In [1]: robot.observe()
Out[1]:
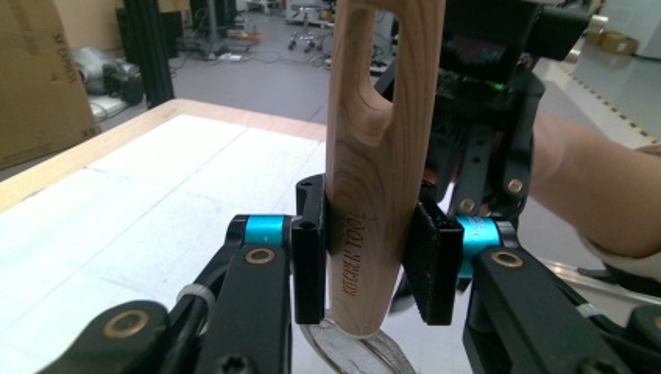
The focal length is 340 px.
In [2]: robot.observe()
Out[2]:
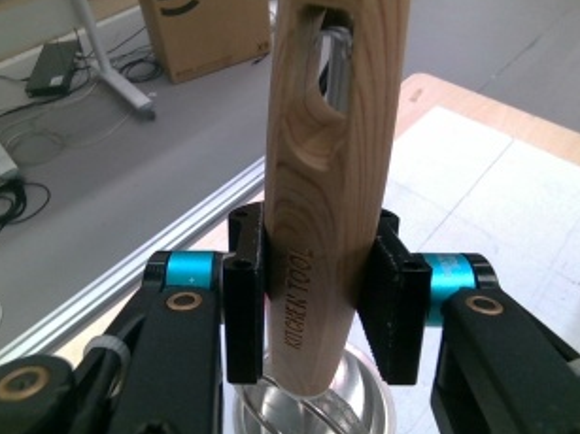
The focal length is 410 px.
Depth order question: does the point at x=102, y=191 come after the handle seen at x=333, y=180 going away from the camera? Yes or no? yes
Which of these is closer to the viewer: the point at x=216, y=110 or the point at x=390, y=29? the point at x=390, y=29
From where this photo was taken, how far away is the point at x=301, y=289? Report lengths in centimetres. 9.3 cm
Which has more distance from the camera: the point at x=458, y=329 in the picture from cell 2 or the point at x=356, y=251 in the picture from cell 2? the point at x=356, y=251 in the picture from cell 2
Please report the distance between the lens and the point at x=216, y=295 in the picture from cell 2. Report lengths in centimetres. 7.4 cm
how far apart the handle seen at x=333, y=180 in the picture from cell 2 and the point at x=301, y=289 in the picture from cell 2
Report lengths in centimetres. 2.8 cm
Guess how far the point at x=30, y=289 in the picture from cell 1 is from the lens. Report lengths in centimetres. 27.7 cm
